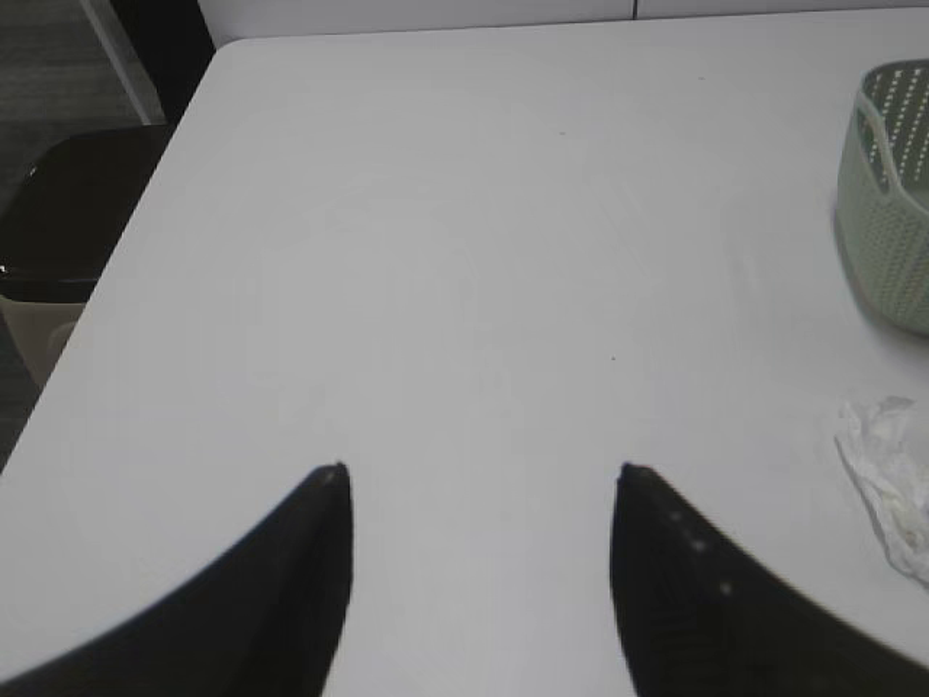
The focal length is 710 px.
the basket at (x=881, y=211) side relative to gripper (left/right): Right
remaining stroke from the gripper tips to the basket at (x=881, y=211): 266 mm
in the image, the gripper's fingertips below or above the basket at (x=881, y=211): Below
